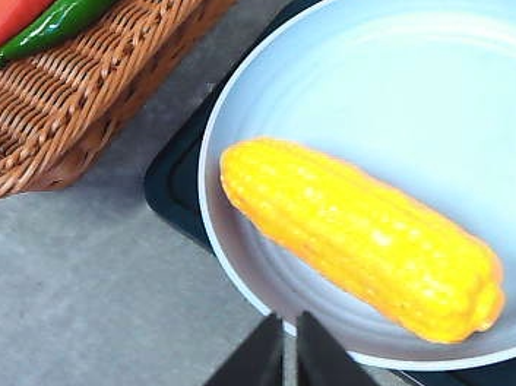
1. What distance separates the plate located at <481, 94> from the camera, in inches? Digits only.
12.5
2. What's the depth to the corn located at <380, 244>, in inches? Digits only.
9.5
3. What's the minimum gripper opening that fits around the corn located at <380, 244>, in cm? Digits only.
4.5
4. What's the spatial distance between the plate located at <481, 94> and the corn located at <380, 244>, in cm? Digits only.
11.5
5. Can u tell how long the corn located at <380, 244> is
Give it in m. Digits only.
0.130
